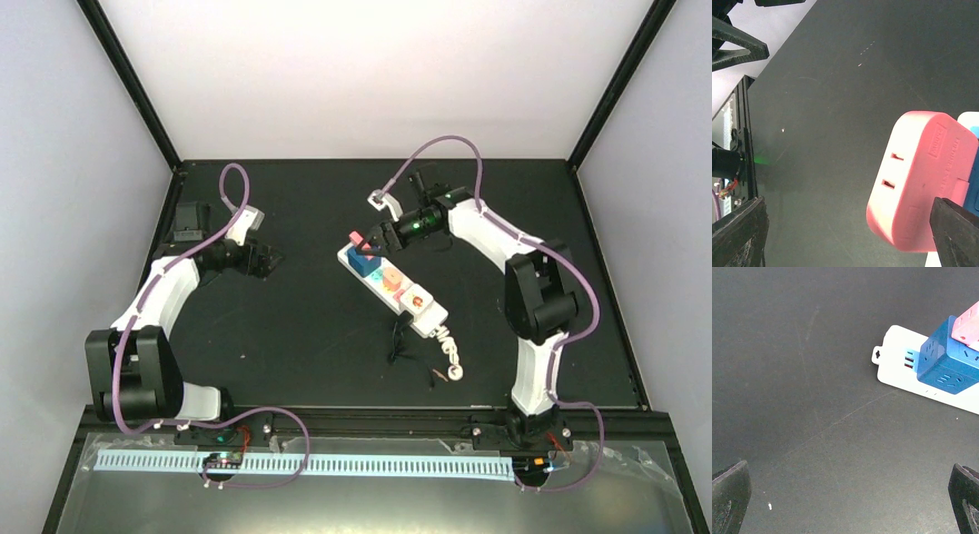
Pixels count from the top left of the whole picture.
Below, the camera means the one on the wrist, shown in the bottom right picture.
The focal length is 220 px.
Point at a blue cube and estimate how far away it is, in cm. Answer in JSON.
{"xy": [951, 361], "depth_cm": 22.4}
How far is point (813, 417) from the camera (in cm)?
25.0
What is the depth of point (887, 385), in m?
0.293
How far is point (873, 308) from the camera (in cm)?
33.7
